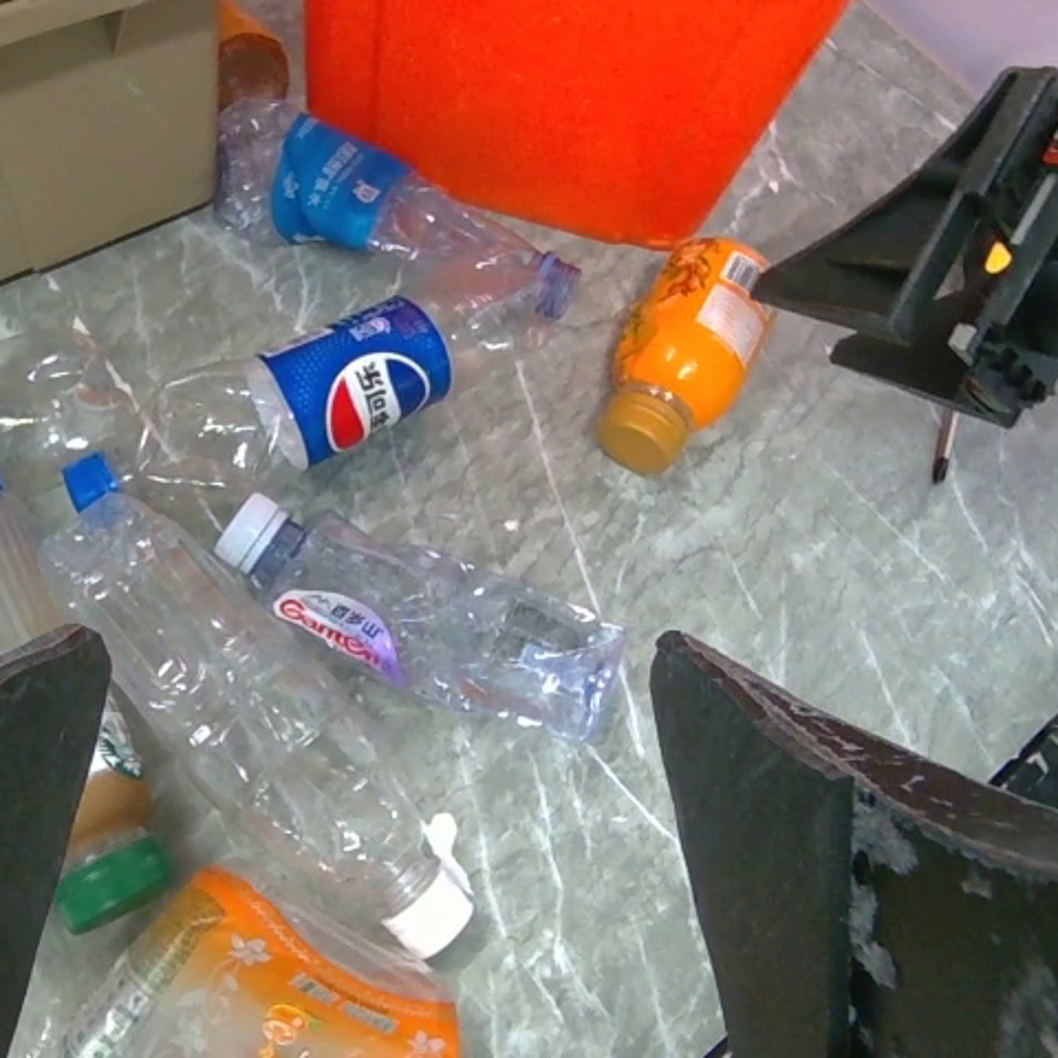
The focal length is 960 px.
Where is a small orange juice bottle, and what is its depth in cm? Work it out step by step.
Position in the image: (699, 325)
Opposite edges: (628, 467), (739, 245)
Span in the image = sqrt((739 - 628)^2 + (467 - 245)^2) = 248 px
True span: about 12.2 cm
Depth = focal length * true span / span in the image = 960 * 12.2 / 248 = 47.2 cm
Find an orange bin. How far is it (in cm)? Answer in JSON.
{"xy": [576, 109], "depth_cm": 46.5}
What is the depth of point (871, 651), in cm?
45.4
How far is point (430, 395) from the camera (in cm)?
43.2
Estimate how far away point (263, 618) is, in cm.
37.6
